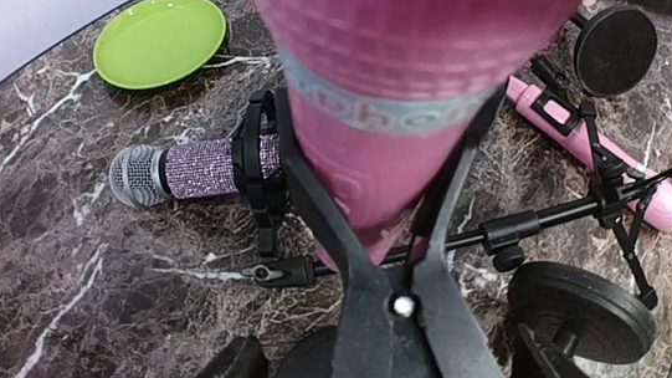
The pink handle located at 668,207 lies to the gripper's right.
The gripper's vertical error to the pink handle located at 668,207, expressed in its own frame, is 10.8 centimeters down.
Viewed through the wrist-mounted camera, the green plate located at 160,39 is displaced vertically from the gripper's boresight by 1.0 centimeters up.
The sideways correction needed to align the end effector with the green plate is 24.0 centimeters to the left.
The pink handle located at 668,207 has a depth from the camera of 32.4 centimeters.
